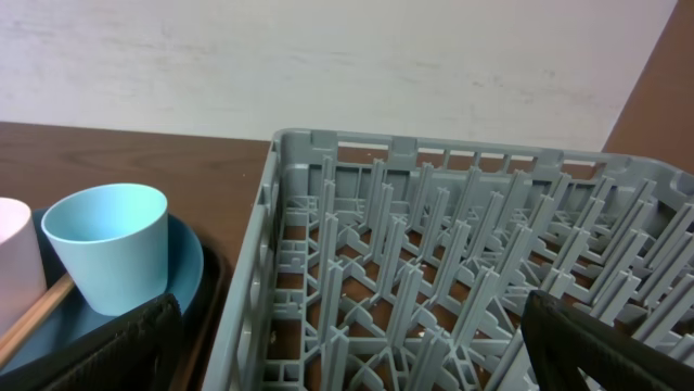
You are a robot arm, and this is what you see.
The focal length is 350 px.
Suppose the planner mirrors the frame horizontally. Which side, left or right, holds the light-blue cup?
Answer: right
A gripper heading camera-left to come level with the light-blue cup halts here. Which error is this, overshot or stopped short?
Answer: stopped short
